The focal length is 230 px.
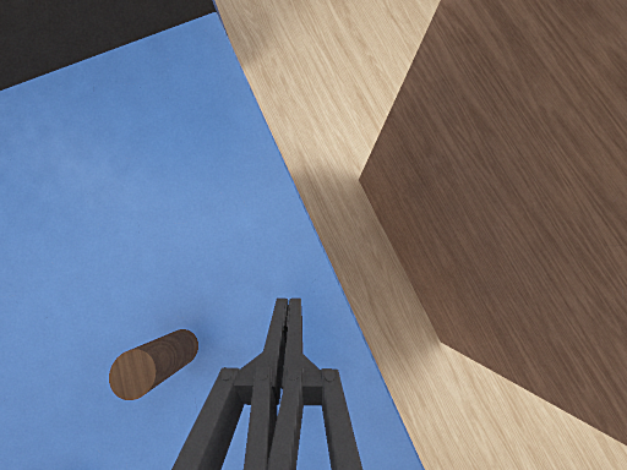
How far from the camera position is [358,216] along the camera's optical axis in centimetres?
108.2

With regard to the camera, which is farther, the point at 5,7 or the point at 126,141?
the point at 5,7

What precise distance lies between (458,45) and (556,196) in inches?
11.47

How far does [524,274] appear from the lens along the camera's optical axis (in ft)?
1.46

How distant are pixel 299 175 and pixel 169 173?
0.93 metres

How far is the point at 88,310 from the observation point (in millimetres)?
205

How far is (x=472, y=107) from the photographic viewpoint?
15.93 inches

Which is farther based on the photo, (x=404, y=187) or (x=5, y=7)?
(x=404, y=187)

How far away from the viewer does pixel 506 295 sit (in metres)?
0.51

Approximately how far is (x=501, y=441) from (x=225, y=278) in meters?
1.37

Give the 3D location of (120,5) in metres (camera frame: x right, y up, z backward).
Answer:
(-0.301, 0.358, -0.352)

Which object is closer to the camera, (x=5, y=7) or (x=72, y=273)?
(x=72, y=273)

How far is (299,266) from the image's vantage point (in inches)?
8.23

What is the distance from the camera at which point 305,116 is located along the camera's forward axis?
1172 mm

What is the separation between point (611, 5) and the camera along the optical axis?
0.736 ft

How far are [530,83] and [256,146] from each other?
385 mm

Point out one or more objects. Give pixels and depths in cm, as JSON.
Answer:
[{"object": "cylinder", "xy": [151, 364], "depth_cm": 14.6}]

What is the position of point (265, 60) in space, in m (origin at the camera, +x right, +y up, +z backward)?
(-0.264, 0.952, -1.231)
